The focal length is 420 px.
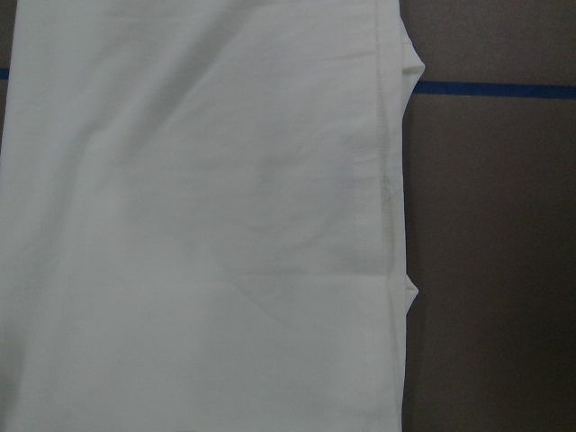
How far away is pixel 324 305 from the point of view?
0.982 ft

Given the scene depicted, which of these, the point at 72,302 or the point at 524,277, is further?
the point at 72,302

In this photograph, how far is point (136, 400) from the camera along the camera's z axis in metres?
0.306

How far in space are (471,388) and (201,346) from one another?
0.633ft

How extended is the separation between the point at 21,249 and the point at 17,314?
51 mm

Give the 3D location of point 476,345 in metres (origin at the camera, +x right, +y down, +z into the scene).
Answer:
(0.130, 0.091, 0.290)

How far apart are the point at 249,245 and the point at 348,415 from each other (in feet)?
0.455

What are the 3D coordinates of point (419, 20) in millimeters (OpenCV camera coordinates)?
(100, -149, 318)

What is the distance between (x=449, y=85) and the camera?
30.9cm

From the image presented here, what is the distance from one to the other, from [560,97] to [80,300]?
15.26 inches

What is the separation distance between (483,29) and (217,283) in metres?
0.276

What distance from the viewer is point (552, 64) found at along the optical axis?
0.997 ft

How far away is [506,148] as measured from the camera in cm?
30.1

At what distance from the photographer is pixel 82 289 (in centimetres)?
32.0

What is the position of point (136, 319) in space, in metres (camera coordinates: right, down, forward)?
(-0.115, 0.079, 0.313)

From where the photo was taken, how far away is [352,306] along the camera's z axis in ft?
0.972

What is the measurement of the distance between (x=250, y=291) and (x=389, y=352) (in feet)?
0.352

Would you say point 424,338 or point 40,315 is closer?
point 424,338

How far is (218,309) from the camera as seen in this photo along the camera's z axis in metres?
0.308

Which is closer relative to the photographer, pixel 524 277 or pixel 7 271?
pixel 524 277

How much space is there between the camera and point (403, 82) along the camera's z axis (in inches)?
12.27
